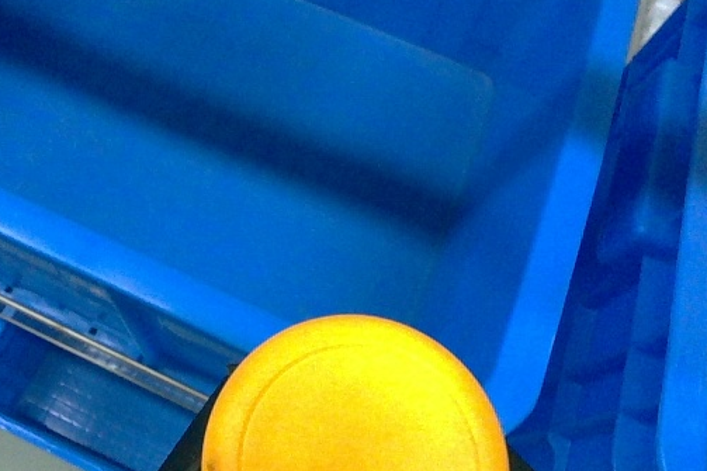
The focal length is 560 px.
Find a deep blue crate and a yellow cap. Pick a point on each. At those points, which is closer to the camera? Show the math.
Deep blue crate: pixel (232, 132), depth ≈ 39.7 cm
Yellow cap: pixel (357, 459), depth ≈ 6.5 cm
Depths: 6.5 < 39.7
Closer: yellow cap
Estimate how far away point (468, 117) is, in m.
0.412
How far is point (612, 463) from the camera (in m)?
0.193
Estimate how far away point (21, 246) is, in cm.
18.2
